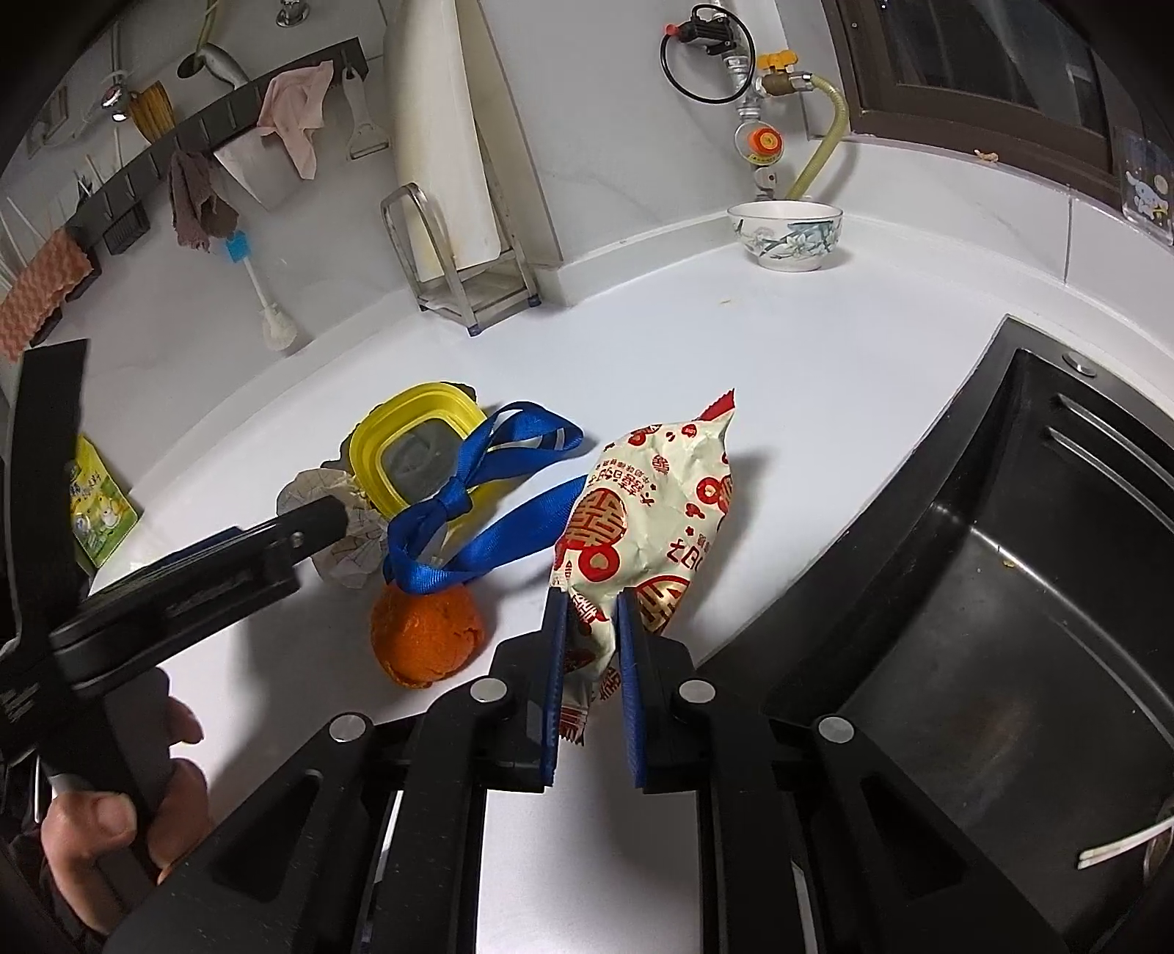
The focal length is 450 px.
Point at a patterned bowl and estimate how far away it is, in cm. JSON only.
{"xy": [789, 236], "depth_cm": 32.2}
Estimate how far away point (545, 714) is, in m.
0.074
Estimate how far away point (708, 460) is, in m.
0.142
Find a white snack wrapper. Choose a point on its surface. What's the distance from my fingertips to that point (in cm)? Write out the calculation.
Where the fingertips would meet: pixel (593, 625), depth ≈ 12.9 cm
White snack wrapper: pixel (654, 501), depth ≈ 13.4 cm
Forward = object depth - fingertip depth = 13.4 - 12.9 = 0.5 cm
Right of the fingertips ≈ 1.8 cm
Down from the fingertips ≈ -3.6 cm
Straight-line distance = √(forward² + right² + down²) = √(0.5² + 1.8² + (-3.6)²) = 4.1 cm
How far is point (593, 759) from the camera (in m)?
0.124
